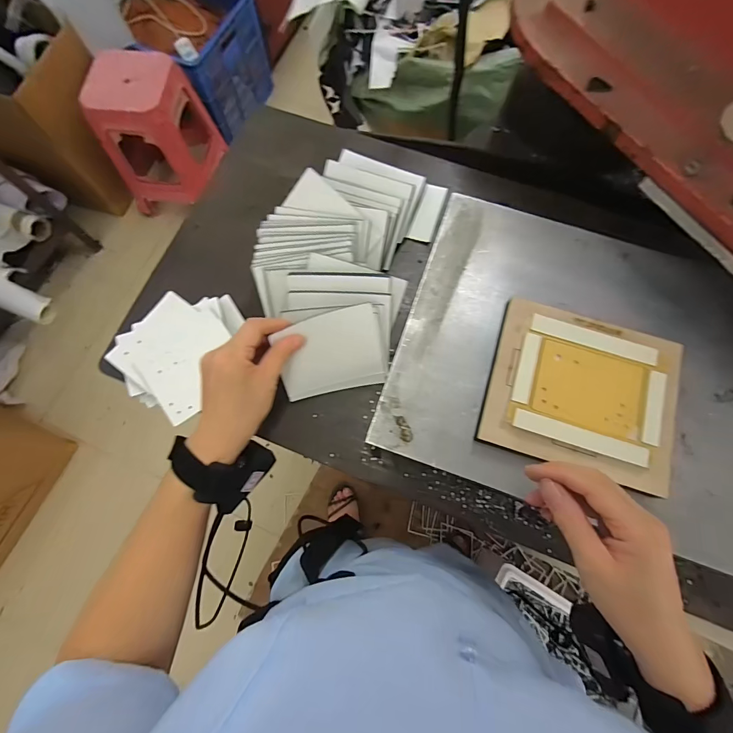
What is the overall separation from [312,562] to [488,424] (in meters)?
0.250

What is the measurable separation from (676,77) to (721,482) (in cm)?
40.4

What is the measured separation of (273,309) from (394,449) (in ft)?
0.657

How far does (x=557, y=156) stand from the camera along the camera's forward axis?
52.9 centimetres

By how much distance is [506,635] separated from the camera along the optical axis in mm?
286

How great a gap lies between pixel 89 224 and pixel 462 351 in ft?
6.167

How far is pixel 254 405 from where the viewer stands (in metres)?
0.337

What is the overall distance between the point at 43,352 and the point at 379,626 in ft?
5.880

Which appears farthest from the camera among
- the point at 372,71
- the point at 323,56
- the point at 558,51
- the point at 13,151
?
the point at 13,151

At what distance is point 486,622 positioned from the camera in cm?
28.3

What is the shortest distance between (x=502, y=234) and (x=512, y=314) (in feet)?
0.350

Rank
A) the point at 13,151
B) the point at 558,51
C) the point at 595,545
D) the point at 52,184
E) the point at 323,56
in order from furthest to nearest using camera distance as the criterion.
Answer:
1. the point at 52,184
2. the point at 13,151
3. the point at 323,56
4. the point at 558,51
5. the point at 595,545

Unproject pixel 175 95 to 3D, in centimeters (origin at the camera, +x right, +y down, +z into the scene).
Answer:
(-65.7, -93.0, 129.8)

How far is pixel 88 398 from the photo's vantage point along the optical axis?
5.079 ft

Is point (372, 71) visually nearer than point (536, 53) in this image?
No

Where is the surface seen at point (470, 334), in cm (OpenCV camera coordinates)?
(11.5, -3.5, 41.7)

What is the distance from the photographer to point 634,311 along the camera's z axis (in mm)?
417

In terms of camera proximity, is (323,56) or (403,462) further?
(323,56)

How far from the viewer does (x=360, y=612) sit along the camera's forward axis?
0.258m

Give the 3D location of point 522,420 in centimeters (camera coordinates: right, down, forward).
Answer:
(14.8, 5.1, 36.0)

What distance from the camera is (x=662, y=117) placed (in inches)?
14.51

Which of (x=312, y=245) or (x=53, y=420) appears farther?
(x=53, y=420)

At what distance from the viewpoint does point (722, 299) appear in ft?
1.331
